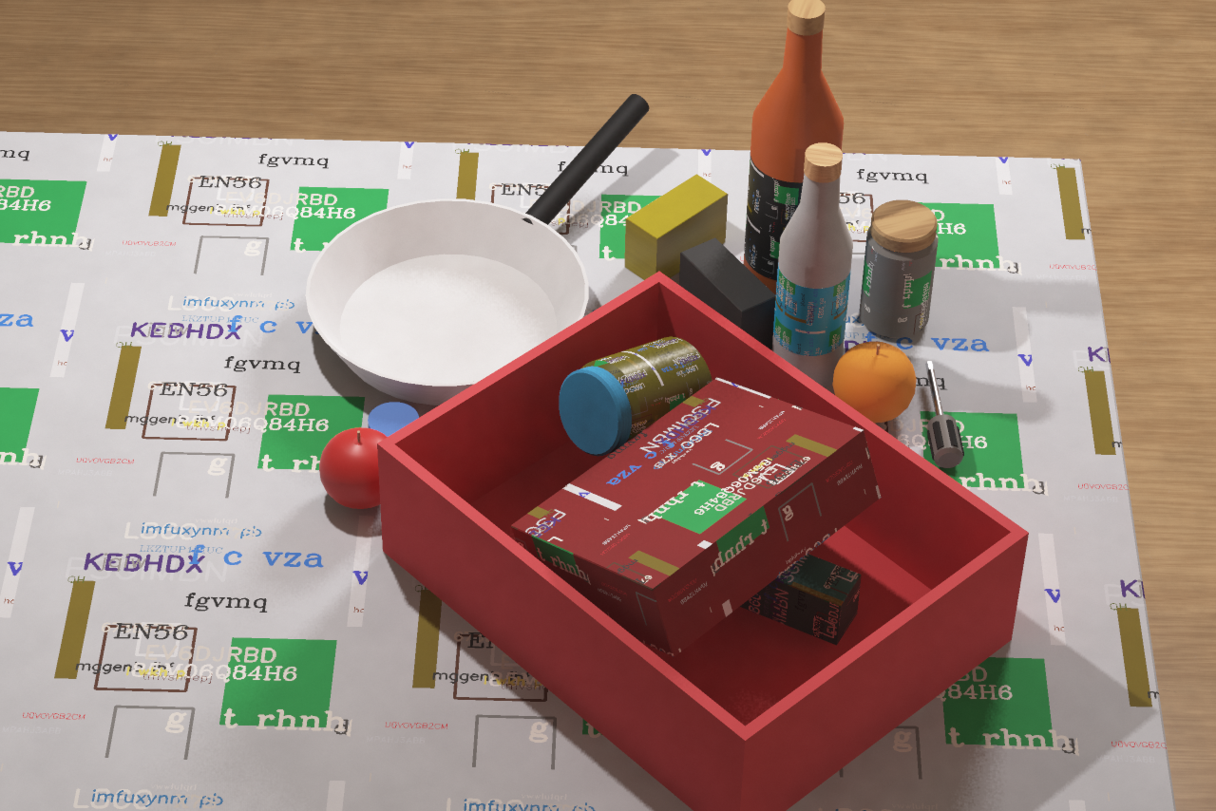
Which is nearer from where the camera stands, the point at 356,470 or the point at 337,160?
the point at 356,470

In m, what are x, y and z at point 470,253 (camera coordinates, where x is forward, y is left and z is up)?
(2.647, 0.121, 0.134)

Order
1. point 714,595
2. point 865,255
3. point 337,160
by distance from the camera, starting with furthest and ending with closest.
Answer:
point 337,160
point 865,255
point 714,595

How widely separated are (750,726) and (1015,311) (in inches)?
25.17

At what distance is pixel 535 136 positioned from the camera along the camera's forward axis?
404.9 centimetres

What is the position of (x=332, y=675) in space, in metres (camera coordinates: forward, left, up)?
(2.298, 0.211, -0.206)

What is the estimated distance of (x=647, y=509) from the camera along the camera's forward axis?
223.4cm

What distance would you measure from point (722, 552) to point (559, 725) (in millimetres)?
198

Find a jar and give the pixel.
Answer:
(899, 269)

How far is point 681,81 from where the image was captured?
163.05 inches

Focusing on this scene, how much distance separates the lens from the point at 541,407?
2427 mm

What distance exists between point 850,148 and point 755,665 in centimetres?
182.8

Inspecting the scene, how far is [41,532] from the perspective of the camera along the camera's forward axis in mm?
2402

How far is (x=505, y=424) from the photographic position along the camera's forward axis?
2404 millimetres

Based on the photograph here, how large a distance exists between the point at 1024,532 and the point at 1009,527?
12 mm

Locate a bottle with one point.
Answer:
[814, 272]

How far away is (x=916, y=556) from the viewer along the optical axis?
93.00 inches

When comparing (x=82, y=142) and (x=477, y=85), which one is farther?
(x=477, y=85)

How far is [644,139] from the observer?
4.05 meters
